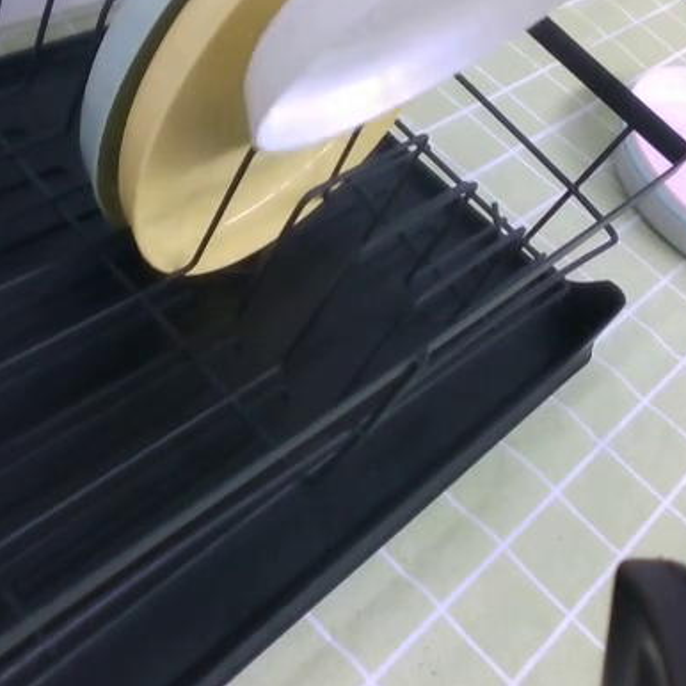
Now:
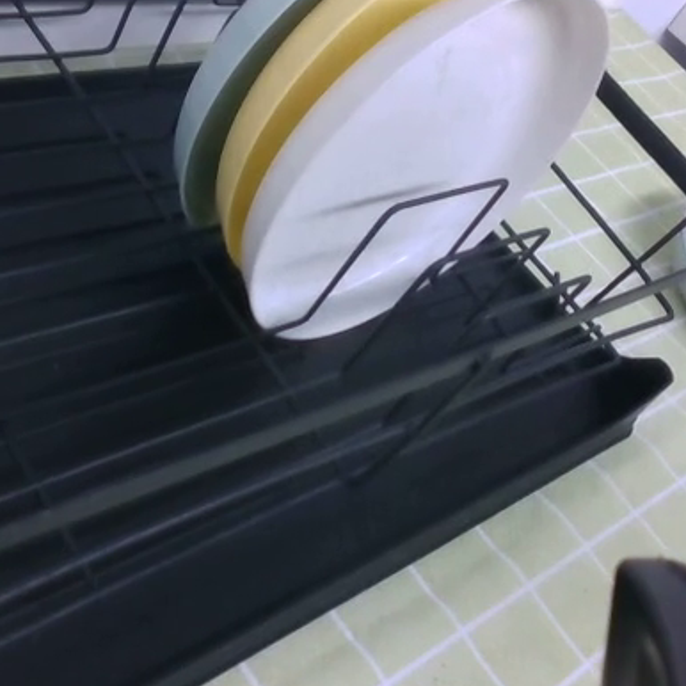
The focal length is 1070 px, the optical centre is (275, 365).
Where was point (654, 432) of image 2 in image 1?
[613, 352]
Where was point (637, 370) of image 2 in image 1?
[588, 298]
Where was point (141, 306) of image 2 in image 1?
[64, 327]
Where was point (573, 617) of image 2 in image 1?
[551, 568]
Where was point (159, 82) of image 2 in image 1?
[46, 65]
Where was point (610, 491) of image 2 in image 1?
[574, 425]
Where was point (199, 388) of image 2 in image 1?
[138, 405]
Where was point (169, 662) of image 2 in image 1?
out of view
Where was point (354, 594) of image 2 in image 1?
[327, 593]
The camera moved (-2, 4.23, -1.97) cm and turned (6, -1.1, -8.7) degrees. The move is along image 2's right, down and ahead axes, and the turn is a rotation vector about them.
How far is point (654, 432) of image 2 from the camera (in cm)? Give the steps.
Match in image 1: (613, 352)
Lens distortion: small
Corrected for the turn = (613, 352) rotated by (-6, 1.1, 8.7) degrees = (628, 518)
Shift in y = 518 − 432 = 86 px
Pixels from centre = 518 − 365 = 153 px
Depth = (focal length × move down − pixels from centre × move ahead) ÷ shift = (1070 × 4.23 − 153 × (-1.97)) ÷ 86 = (4526.1 − (-301.41)) ÷ 86 = 4827.51 ÷ 86 = 56.1 cm
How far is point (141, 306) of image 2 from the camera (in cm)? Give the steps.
Match in image 1: (64, 327)
Lens distortion: small
Corrected for the turn = (64, 327) rotated by (-6, 1.1, 8.7) degrees = (85, 409)
Shift in y = 409 − 306 = 103 px
Pixels from centre = 409 − 365 = 44 px
Depth = (focal length × move down − pixels from centre × move ahead) ÷ shift = (1070 × 4.23 − 44 × (-1.97)) ÷ 103 = (4526.1 − (-86.68)) ÷ 103 = 4612.78 ÷ 103 = 44.8 cm
